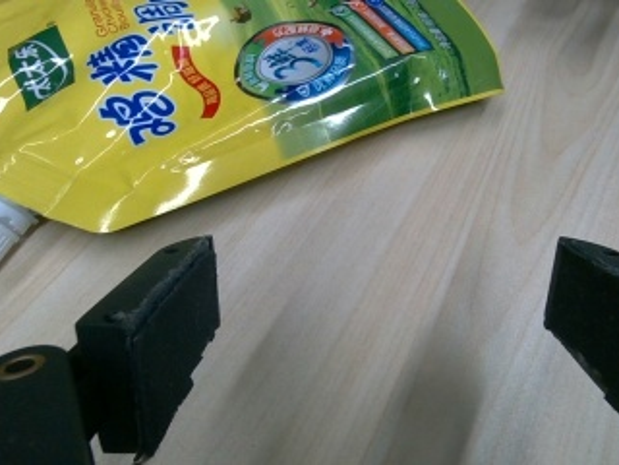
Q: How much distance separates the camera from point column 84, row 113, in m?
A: Its depth is about 0.139 m.
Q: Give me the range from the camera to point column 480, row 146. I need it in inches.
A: Point column 480, row 146 sits about 6.1 in away.
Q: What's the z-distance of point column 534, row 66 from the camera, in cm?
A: That's 17.5 cm.
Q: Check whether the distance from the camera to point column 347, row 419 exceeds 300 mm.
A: No.
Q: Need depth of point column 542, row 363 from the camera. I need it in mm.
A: Around 116 mm.
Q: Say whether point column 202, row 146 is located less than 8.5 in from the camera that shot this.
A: Yes.
